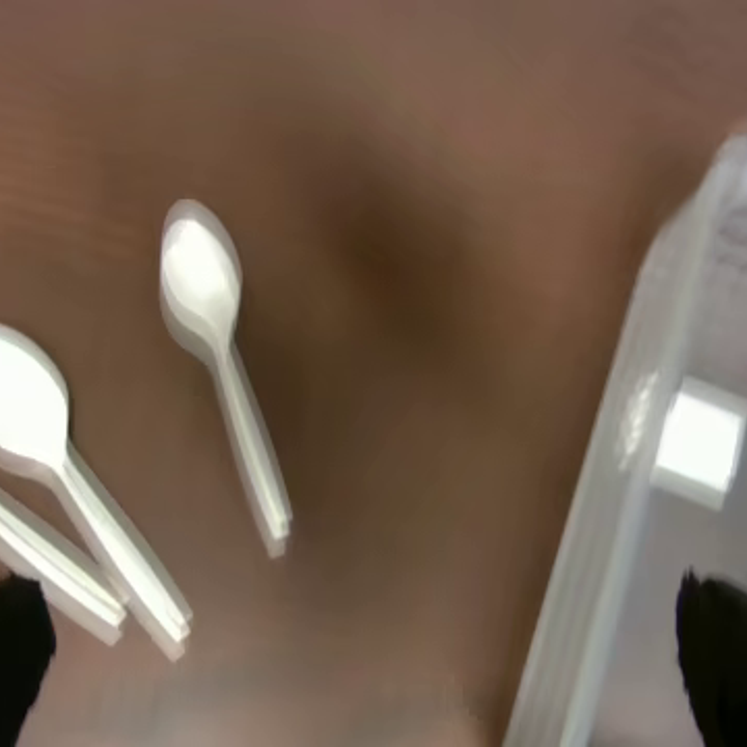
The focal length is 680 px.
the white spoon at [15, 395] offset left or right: 0.163 metres left
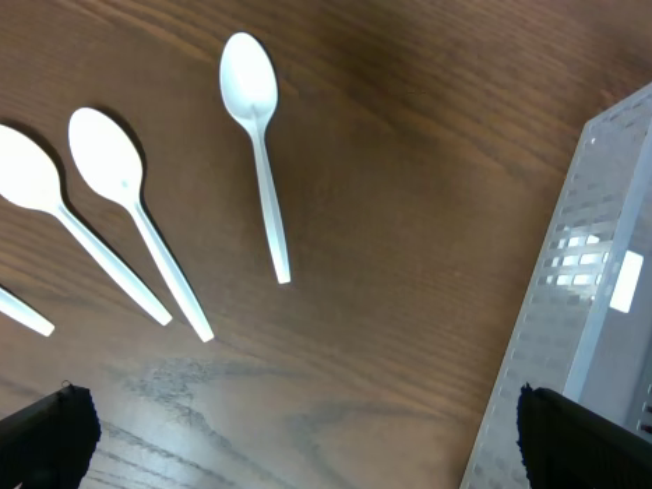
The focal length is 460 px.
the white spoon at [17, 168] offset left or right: 0.181 metres left
